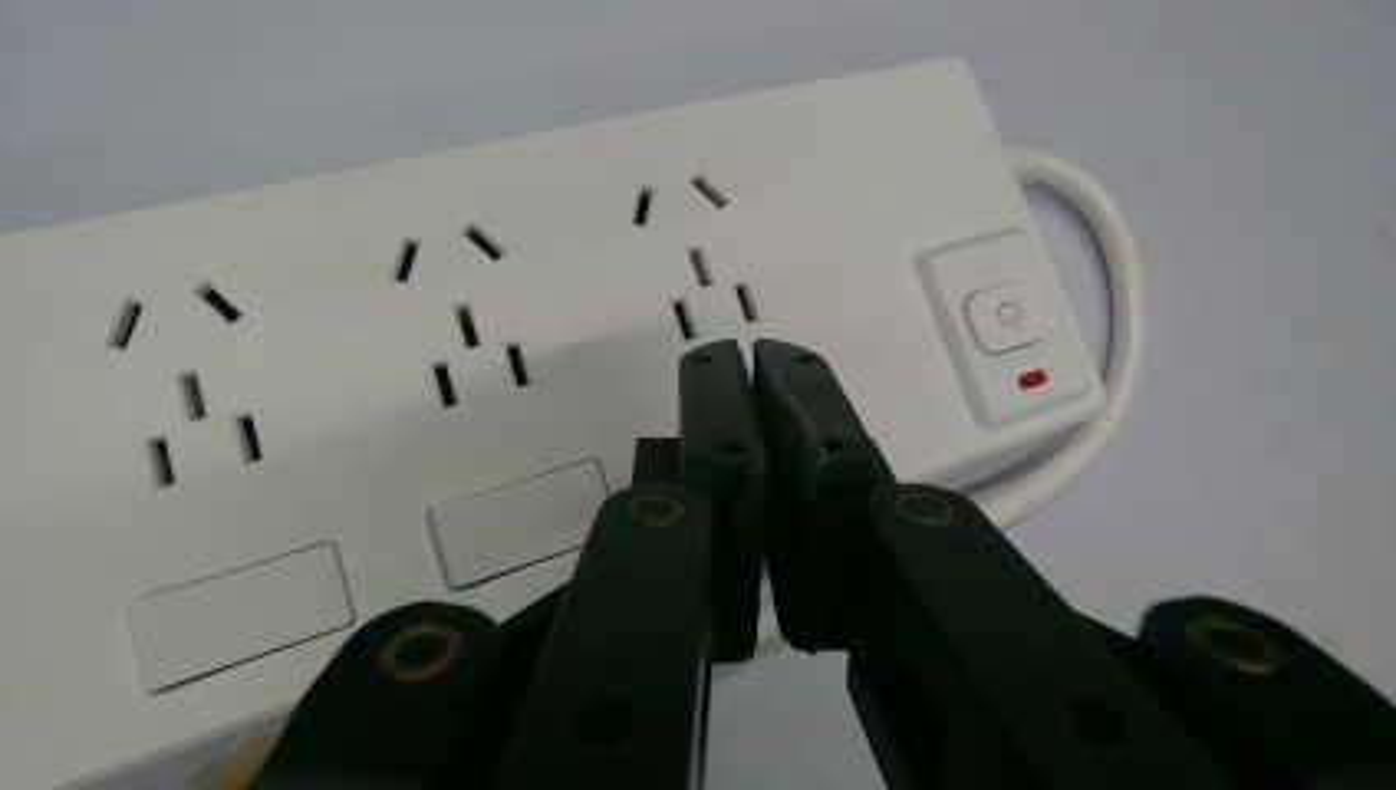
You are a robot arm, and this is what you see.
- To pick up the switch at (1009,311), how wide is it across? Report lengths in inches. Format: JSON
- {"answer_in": 0.5}
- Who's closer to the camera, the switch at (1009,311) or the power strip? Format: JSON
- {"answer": "power strip"}
